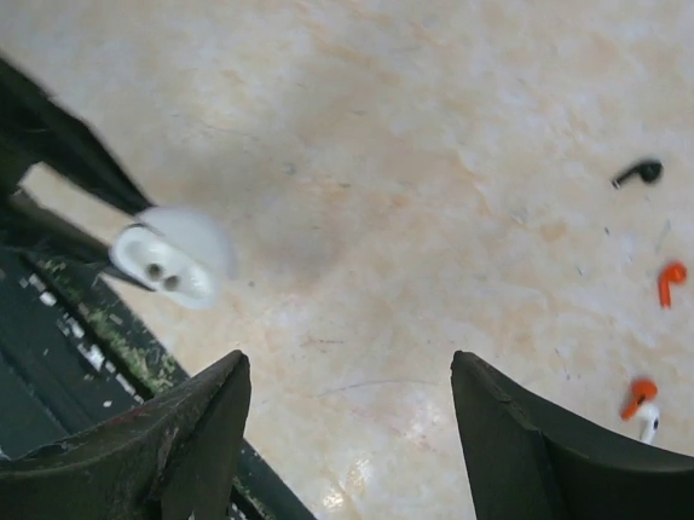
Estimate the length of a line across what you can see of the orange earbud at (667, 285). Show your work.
Physical size ≈ 2.9 cm
Edge pixels: (660, 299), (681, 262)
Size in pixels = sqrt((681 - 660)^2 + (299 - 262)^2) = 43 px
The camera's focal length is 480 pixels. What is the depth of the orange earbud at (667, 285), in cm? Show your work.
Depth = focal length * physical size / size in pixels = 480 * 2.9 / 43 = 32.4 cm
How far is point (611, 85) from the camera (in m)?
0.33
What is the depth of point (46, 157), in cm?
17.2
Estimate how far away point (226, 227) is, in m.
0.36
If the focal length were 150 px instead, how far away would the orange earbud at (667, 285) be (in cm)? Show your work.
Depth = focal length * physical size / size in pixels = 150 * 2.9 / 43 = 10.1 cm
